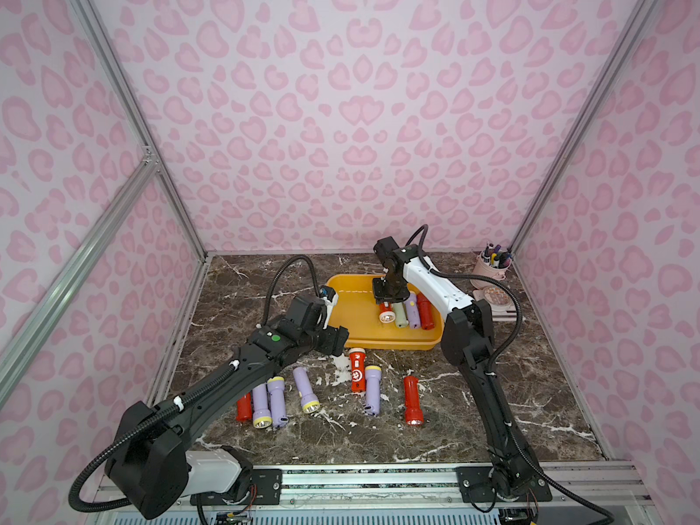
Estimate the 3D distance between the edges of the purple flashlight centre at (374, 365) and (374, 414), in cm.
12.5
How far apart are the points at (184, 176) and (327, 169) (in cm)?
44.8
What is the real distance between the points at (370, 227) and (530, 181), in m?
0.533
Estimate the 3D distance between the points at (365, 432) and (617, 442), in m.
0.630
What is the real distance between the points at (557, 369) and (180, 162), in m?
1.258
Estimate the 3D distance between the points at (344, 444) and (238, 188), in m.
0.823
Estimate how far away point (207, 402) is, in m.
0.462
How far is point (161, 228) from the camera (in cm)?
102.8
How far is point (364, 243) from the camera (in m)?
1.246
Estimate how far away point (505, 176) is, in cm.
103.6
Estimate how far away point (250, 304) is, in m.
1.088
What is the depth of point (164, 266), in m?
1.045
